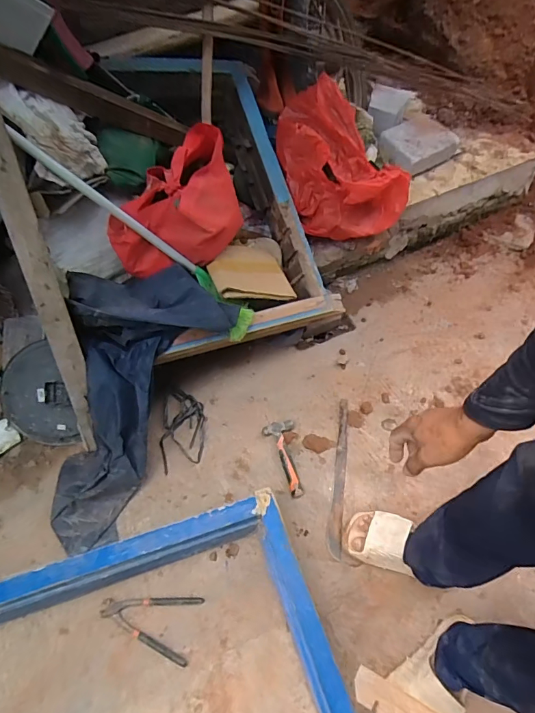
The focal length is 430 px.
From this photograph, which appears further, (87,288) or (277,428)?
(277,428)

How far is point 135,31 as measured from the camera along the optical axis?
113.2 cm

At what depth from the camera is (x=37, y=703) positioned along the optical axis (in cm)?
86.3

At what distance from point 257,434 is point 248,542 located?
11.24 inches

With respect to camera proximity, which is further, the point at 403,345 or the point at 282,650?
the point at 403,345

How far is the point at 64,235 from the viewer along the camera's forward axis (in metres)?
1.120

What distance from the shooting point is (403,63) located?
149.7 cm

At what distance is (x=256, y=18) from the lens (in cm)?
114.5

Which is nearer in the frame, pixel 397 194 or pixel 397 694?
pixel 397 694

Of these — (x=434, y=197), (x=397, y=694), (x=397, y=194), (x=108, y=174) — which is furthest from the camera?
(x=434, y=197)

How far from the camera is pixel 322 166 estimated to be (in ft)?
4.228

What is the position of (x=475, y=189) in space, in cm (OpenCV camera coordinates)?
(82.7, -66.4, 168.8)

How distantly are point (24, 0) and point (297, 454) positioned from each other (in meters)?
1.152

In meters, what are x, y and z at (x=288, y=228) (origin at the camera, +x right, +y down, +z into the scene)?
(0.062, -0.380, 1.267)

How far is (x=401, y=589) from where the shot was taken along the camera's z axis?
3.305 feet

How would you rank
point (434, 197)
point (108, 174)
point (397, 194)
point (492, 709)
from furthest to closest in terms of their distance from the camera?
1. point (434, 197)
2. point (397, 194)
3. point (108, 174)
4. point (492, 709)

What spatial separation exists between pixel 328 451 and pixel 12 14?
1.198 meters

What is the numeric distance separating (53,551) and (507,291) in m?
1.688

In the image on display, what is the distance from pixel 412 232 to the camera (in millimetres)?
1607

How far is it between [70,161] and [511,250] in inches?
63.81

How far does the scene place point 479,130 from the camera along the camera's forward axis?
1874mm

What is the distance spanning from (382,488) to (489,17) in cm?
232.1

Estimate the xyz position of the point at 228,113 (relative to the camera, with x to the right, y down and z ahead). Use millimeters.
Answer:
(-129, -810, 1420)
